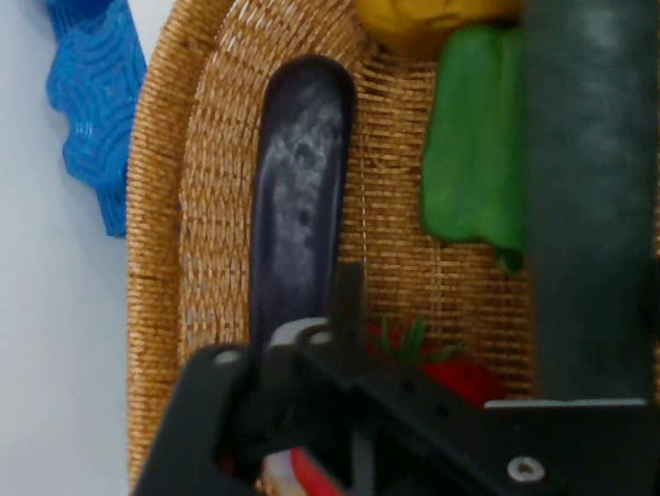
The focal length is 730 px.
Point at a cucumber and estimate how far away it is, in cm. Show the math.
Position in the image: (589, 157)
Endpoints: (526, 158), (658, 156)
Span in the image = sqrt((658 - 526)^2 + (158 - 156)^2) = 132 px
True span ≈ 3.1 cm
Depth = focal length * true span / span in the image = 730 * 3.1 / 132 = 17.1 cm
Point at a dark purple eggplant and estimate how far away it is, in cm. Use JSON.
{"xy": [299, 183], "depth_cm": 28.5}
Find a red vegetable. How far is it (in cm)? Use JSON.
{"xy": [465, 380], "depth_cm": 27.5}
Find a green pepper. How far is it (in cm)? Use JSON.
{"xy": [474, 146], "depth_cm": 23.9}
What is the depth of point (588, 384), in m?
0.189
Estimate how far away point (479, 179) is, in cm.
23.7
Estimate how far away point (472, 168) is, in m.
0.239
